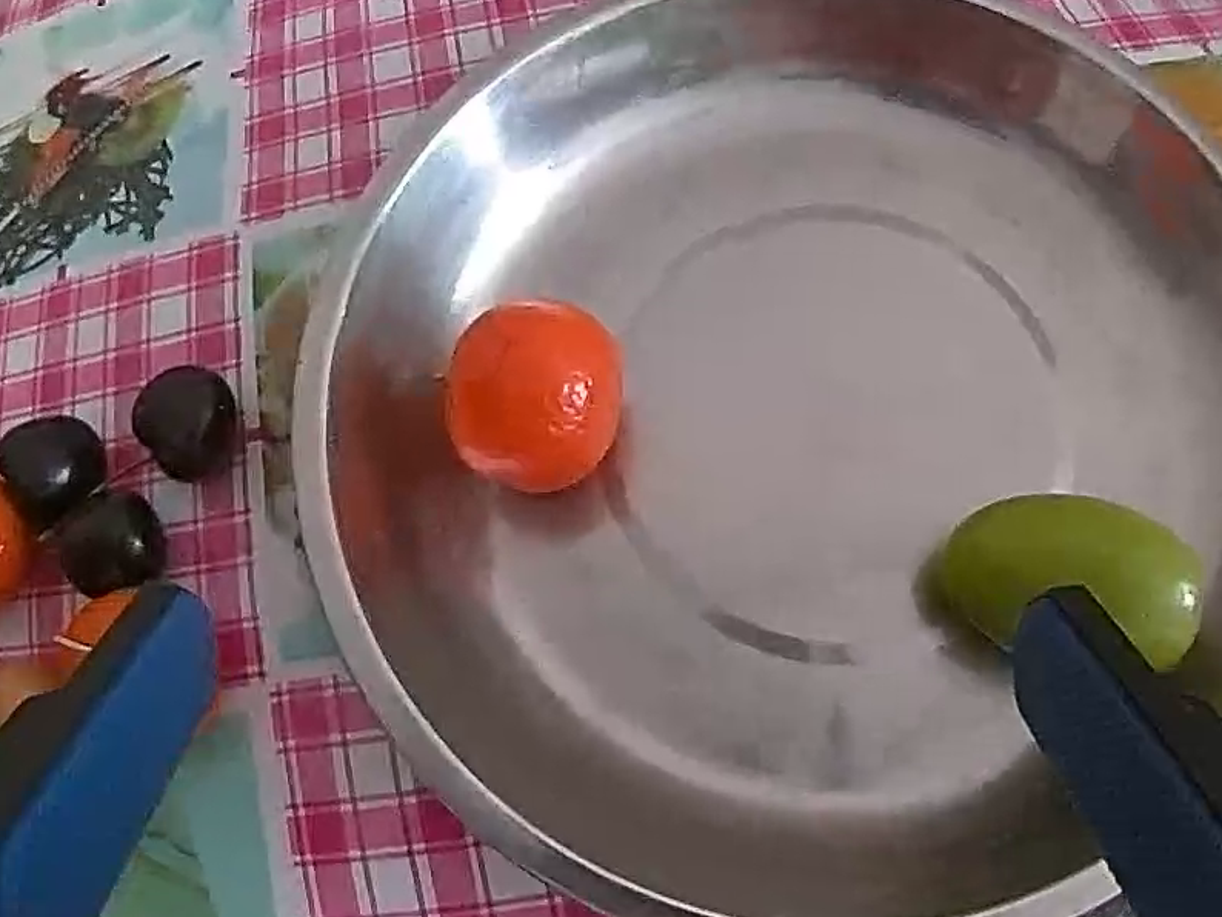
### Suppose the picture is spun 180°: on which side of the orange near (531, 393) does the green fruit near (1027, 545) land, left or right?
left

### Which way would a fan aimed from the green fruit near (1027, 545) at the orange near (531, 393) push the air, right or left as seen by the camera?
left

